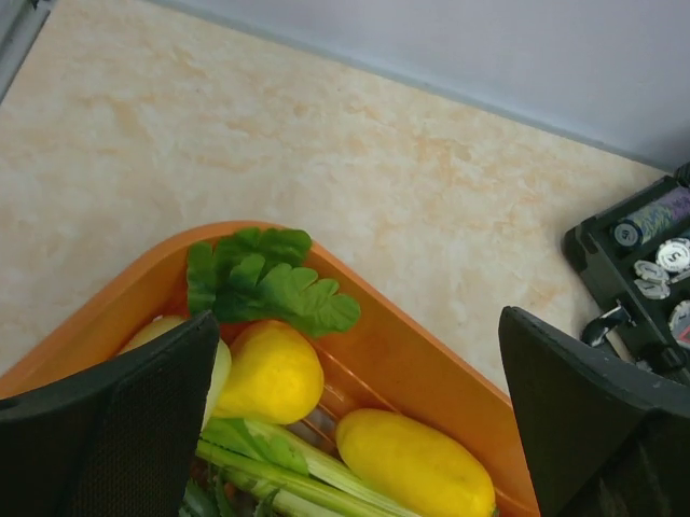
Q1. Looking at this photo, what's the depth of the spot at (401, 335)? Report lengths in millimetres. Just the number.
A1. 273

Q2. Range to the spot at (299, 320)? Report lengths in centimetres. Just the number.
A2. 26.5

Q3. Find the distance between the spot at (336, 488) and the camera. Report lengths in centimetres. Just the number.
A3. 32.8

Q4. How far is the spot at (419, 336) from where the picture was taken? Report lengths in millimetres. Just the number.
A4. 265

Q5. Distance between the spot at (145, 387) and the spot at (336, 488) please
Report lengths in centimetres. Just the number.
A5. 27.0

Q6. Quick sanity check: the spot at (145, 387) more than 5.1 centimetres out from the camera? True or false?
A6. True.

